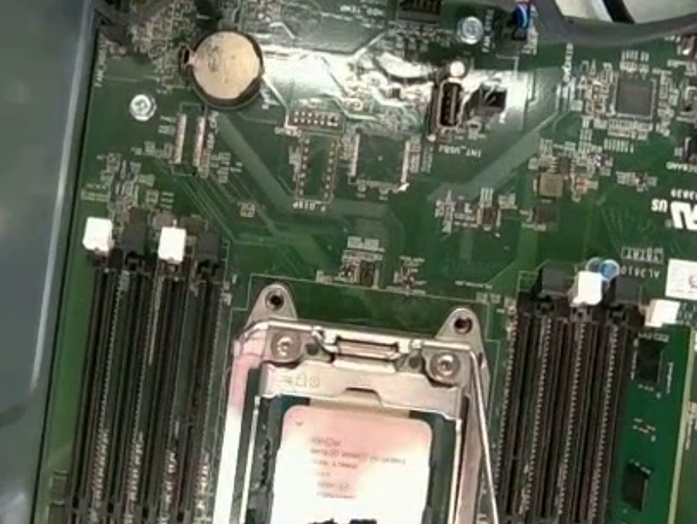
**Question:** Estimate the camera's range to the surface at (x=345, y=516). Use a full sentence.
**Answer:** The z-distance from the camera to the surface at (x=345, y=516) is 19.0cm.

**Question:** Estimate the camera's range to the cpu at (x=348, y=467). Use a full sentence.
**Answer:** The z-distance from the camera to the cpu at (x=348, y=467) is 19.2cm.

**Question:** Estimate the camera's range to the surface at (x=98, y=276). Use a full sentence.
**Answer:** The z-distance from the camera to the surface at (x=98, y=276) is 19.2cm.

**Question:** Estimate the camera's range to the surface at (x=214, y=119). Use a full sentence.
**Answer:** The z-distance from the camera to the surface at (x=214, y=119) is 20.2cm.

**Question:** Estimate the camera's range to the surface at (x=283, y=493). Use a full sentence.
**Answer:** The z-distance from the camera to the surface at (x=283, y=493) is 19.1cm.

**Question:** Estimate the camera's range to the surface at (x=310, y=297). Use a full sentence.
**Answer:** The z-distance from the camera to the surface at (x=310, y=297) is 20.2cm.

